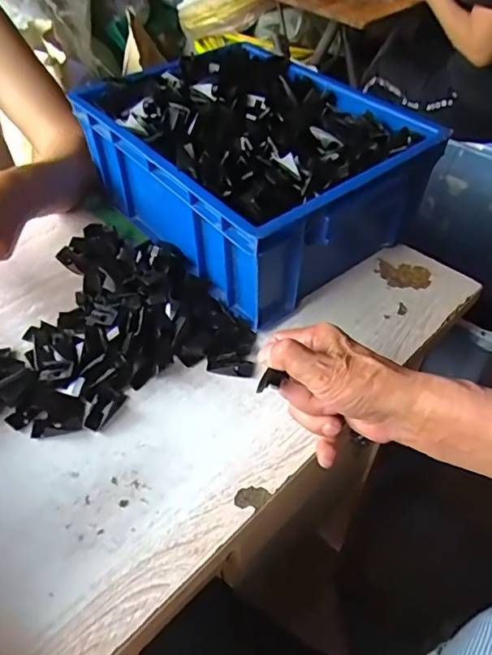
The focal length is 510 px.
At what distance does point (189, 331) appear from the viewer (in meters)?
0.480

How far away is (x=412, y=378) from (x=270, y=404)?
12.9cm

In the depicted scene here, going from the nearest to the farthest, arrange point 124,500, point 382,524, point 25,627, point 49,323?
point 25,627 < point 124,500 < point 49,323 < point 382,524

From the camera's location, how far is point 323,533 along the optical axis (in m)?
1.092

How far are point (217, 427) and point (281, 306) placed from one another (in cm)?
14.7

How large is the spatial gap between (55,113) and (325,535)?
3.078 feet

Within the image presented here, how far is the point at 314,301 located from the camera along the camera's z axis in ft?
1.702

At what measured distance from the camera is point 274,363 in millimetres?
380

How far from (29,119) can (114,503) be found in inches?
20.35

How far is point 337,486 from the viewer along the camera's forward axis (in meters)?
1.075

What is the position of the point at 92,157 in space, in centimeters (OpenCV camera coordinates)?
(-18.5, -20.6, 61.8)

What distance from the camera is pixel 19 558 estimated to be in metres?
0.365

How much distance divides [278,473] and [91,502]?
0.476 feet

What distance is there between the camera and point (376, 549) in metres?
1.081

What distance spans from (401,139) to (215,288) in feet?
0.778

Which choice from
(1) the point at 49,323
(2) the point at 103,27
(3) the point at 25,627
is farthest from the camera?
(2) the point at 103,27

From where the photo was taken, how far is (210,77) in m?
0.562

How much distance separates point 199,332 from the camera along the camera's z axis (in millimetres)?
483

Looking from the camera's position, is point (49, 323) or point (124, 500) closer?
point (124, 500)

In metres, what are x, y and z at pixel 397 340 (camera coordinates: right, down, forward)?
(0.148, 0.012, 0.499)

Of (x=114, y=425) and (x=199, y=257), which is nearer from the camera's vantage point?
(x=114, y=425)

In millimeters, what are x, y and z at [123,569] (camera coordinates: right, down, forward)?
(-86, 170, 359)

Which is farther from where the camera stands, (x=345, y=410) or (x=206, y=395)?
(x=206, y=395)
